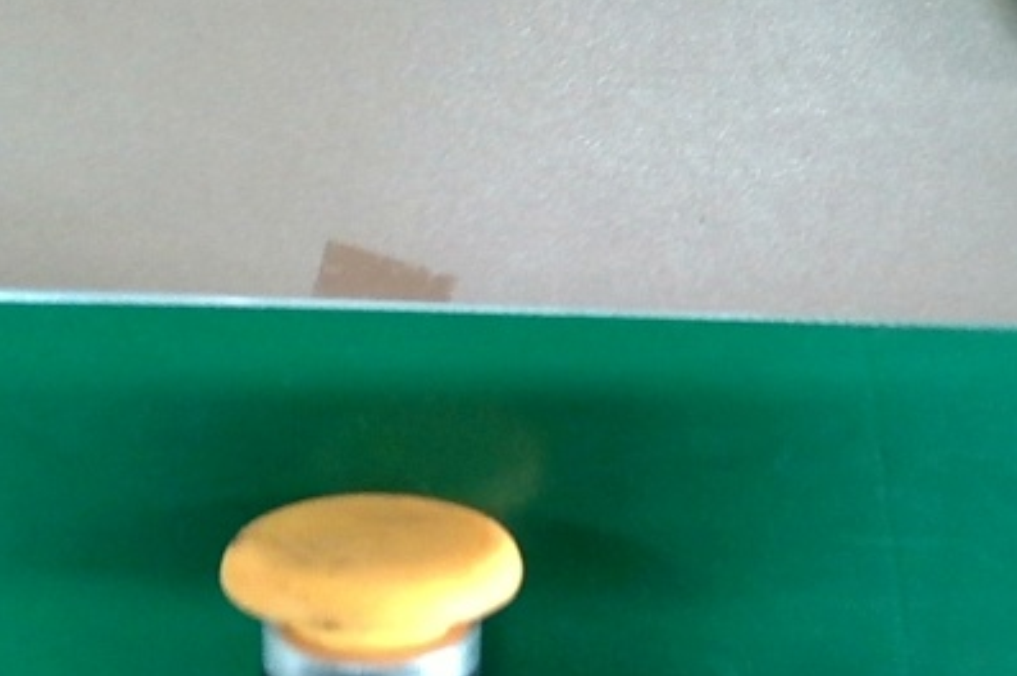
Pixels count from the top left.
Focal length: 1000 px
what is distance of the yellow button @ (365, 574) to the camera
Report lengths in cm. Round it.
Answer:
13cm
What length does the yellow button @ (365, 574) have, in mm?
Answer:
39mm
